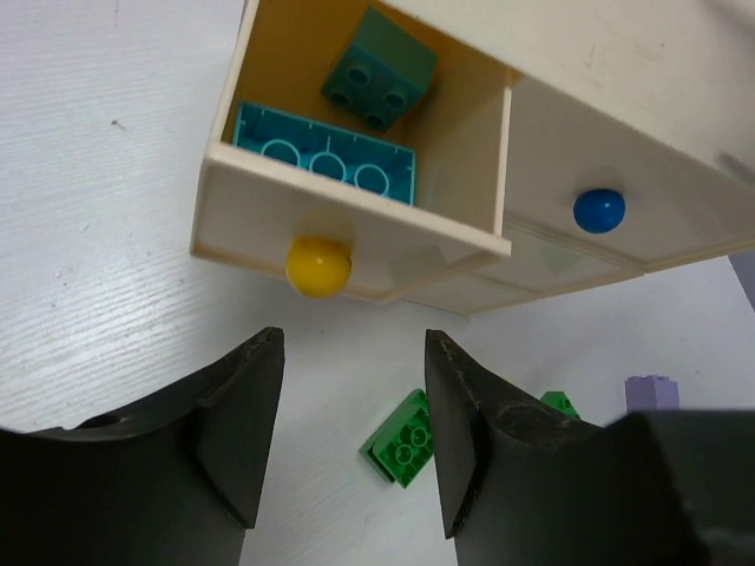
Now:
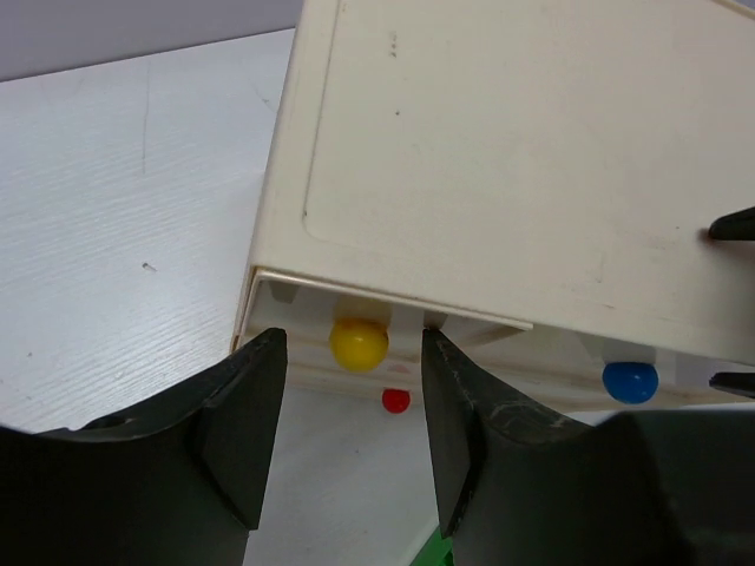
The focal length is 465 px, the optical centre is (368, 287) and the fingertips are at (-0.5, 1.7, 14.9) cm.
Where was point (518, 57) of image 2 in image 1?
out of view
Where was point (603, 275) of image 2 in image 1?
[592, 63]
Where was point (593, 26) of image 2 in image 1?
out of view
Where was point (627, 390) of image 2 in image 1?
[595, 219]
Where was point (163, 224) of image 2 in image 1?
[135, 84]
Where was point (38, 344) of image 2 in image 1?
out of view
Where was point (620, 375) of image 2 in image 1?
[591, 204]
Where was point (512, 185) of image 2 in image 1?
out of view
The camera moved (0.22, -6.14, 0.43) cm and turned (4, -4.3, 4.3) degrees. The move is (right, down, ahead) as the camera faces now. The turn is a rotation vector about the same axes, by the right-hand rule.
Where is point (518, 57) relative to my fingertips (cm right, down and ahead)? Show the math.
Match in image 1: out of view, so can't triangulate
Depth by eye ~ 15.7 cm
Right of the camera = (x - centre x) * depth / focal length = (518 - 368) * 15.7 / 465 = 5.1 cm
Down from the camera = (y - centre y) * depth / focal length = (57 - 287) * 15.7 / 465 = -7.8 cm
From the fingertips = (right, down, depth) - fingertips = (5.1, -7.8, 15.7) - (-0.5, 1.7, 14.9) = (5.6, -9.5, 0.8) cm
Between the fingers? no
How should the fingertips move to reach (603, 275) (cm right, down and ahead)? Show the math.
Match in image 1: (592, 63)
Lens distortion: small
Corrected for the turn = (592, 63) rotated by (-4, 4.3, -4.3) degrees = (612, 77)
Disparity in y = 77 - 275 = -198 px
Pixels from centre = 77 - 287 = -210 px
Depth = (focal length * move down - pixels from centre * move ahead) / disparity = (465 * (-6.14) - (-210) * 0.43) / (-198) = (-2855.1 - (-90.3)) / (-198) = -2764.8 / (-198) = 14.0 cm
Right of the camera = (x - centre x) * depth / focal length = (603 - 368) * 14.0 / 465 = 7.1 cm
Down from the camera = (y - centre y) * depth / focal length = (275 - 287) * 14.0 / 465 = -0.4 cm
From the fingertips = (right, down, depth) - fingertips = (7.1, -0.4, 14.0) - (-0.5, 1.7, 14.9) = (7.6, -2.1, -0.9) cm
Between the fingers? no
